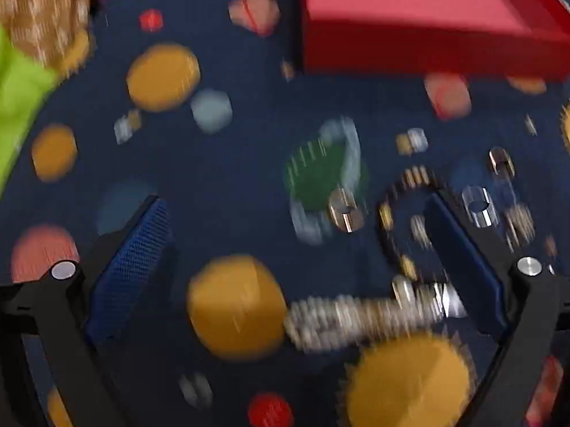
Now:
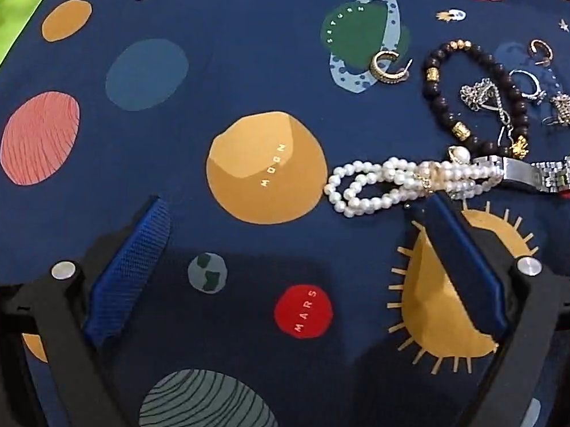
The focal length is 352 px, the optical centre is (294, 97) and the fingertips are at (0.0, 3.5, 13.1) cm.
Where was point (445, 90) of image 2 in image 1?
[397, 226]
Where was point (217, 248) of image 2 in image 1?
[201, 371]
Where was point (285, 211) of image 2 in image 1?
[253, 351]
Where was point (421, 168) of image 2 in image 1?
[364, 312]
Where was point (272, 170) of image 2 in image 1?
[241, 311]
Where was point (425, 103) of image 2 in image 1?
[377, 242]
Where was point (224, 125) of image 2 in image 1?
[200, 264]
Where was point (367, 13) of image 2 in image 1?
[328, 158]
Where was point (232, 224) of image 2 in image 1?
[211, 353]
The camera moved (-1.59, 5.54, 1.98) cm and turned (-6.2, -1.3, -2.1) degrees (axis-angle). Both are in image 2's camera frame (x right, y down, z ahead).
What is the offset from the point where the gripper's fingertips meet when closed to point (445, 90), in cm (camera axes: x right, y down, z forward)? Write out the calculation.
Same point in image 1: (397, 226)
Lens distortion: too large to triangulate
Estimated depth ≈ 15.8 cm
Right of the camera ≈ 7.3 cm
Down from the camera ≈ -0.3 cm
From the fingertips = (right, down, depth) - fingertips = (7.3, -0.3, 15.8) - (0.0, 3.5, 13.1) = (7.3, -3.8, 2.7) cm
Between the fingers? no
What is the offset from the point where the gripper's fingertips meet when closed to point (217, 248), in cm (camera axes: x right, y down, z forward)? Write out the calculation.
Same point in image 1: (201, 371)
Lens distortion: too large to triangulate
Estimated depth ≈ 11.3 cm
Right of the camera ≈ -2.7 cm
Down from the camera ≈ 5.3 cm
From the fingertips = (right, down, depth) - fingertips = (-2.7, 5.3, 11.3) - (0.0, 3.5, 13.1) = (-2.7, 1.8, -1.8) cm
Between the fingers? maybe
